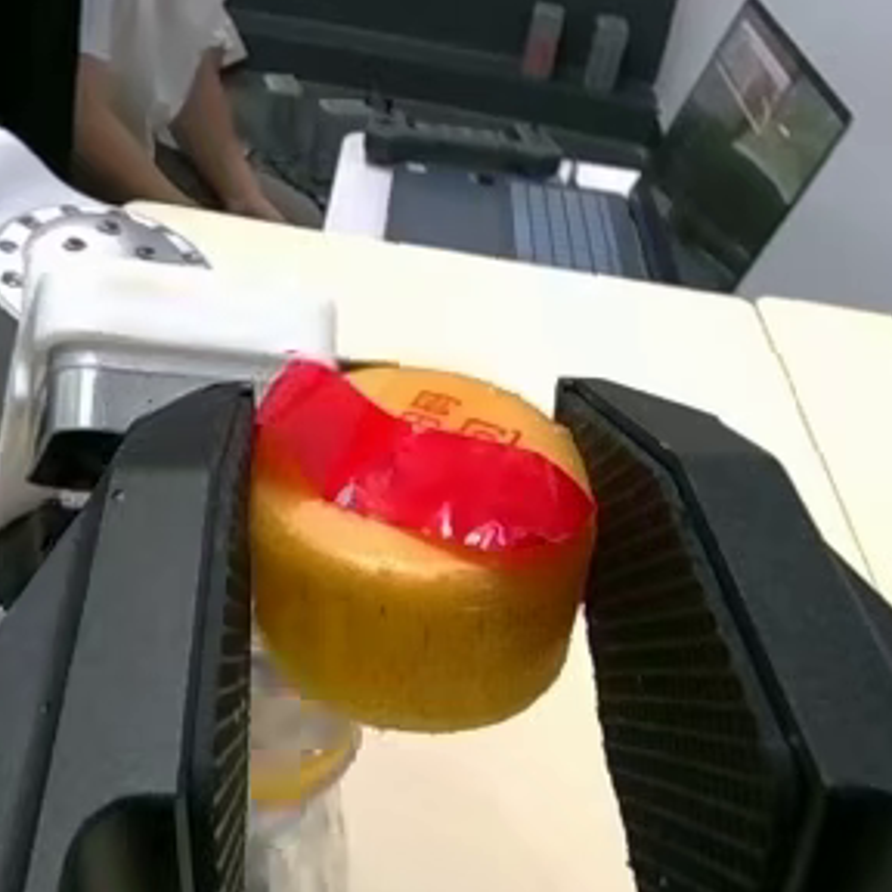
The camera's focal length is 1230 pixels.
If you stood opposite the camera facing the lens, which side is the laptop near (757, 125) on, right or left?
Answer: left
In an unaltered print of this photo, which half, right or left, should you tell a friend to check for the laptop near (757, 125)?
Answer: right
